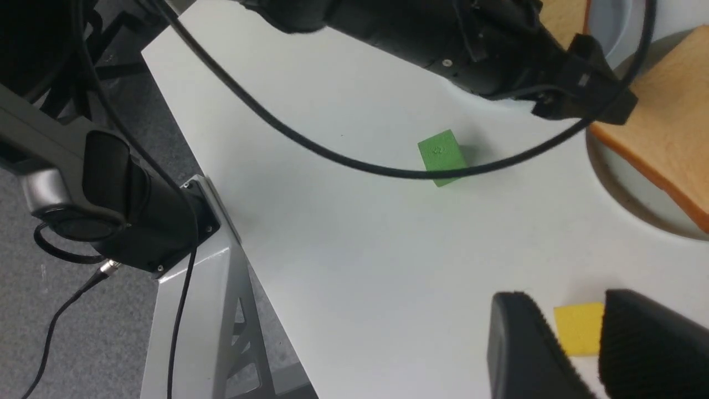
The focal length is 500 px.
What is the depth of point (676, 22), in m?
0.461
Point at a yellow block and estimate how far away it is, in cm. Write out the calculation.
Location: (579, 317)
Edges: (578, 305), (583, 355)
Apparent size = sqrt((583 - 578)^2 + (355 - 305)^2) = 50 px
Real size ≈ 3.6 cm
Distance from the camera = focal length * real size / apparent size = 500 * 3.6 / 50 = 36.0 cm
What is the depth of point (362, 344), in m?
0.471
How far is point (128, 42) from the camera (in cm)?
196.0
